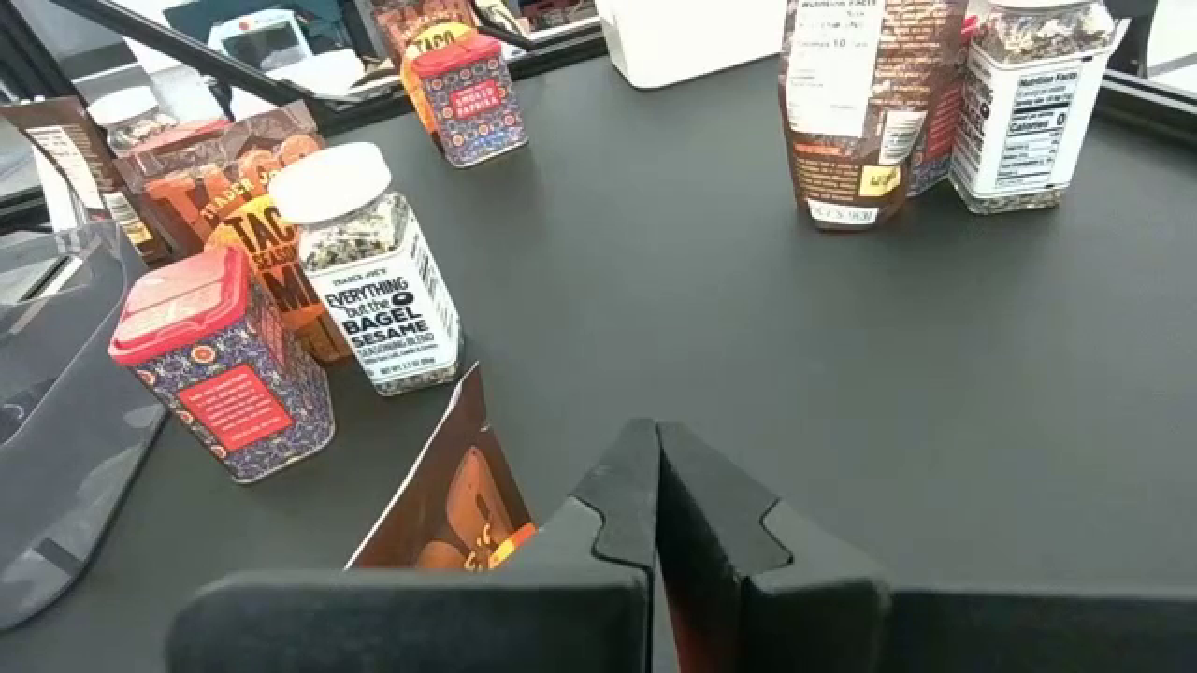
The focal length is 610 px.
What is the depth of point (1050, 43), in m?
0.247
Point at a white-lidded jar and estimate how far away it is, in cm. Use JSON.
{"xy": [380, 275], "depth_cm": 24.5}
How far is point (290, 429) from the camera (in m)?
0.256
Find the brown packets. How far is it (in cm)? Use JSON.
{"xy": [238, 221], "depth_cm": 27.0}
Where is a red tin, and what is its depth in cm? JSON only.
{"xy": [221, 367], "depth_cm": 22.9}
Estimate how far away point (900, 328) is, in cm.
25.2
